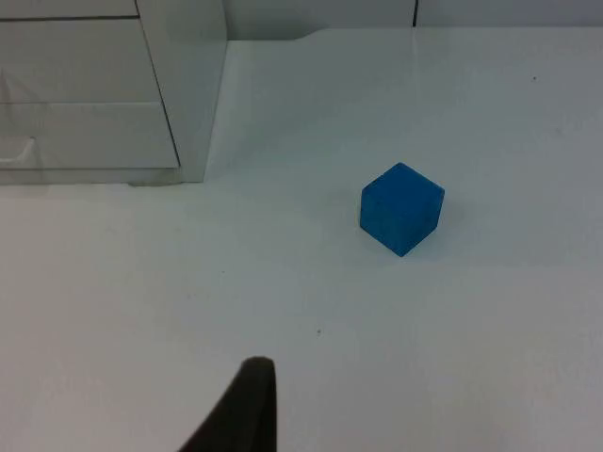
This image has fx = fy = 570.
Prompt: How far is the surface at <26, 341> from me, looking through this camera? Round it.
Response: about 44 cm

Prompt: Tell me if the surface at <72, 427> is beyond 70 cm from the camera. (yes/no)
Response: no

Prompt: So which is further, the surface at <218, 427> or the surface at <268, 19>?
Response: the surface at <268, 19>

